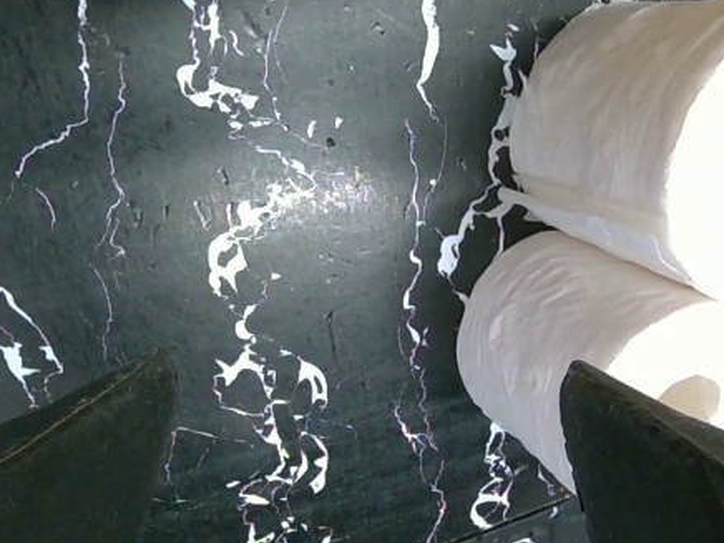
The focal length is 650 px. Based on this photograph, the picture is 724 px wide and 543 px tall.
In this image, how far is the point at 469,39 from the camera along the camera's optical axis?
27.9cm

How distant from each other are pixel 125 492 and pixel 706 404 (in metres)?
0.24

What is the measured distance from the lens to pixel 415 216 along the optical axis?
300mm

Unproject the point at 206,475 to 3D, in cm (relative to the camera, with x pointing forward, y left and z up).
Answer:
(30.7, 7.4, -9.7)

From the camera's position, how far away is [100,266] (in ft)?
0.84

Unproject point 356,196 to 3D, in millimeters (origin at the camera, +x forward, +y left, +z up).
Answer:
(286, 2, 32)

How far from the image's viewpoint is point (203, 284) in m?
0.28

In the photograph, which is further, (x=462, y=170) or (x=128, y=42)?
(x=462, y=170)

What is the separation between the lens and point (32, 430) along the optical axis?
0.321 ft

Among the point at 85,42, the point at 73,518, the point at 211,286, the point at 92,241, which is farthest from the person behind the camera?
the point at 211,286

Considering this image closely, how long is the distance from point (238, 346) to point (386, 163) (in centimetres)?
10.4

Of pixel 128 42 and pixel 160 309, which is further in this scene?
pixel 160 309

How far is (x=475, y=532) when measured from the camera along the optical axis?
38.9 centimetres

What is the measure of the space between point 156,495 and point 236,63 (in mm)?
197

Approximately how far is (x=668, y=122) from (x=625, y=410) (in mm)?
142

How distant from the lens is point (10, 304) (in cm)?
25.0

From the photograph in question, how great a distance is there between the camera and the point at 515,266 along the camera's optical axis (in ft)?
1.02

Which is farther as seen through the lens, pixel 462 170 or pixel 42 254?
pixel 462 170

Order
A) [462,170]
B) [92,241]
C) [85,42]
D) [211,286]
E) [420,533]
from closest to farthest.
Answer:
[85,42]
[92,241]
[211,286]
[462,170]
[420,533]

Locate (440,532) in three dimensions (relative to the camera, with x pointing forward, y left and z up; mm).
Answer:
(378, -46, -154)

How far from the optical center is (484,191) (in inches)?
12.13

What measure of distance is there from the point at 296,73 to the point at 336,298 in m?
0.10

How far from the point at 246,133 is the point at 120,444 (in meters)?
0.17
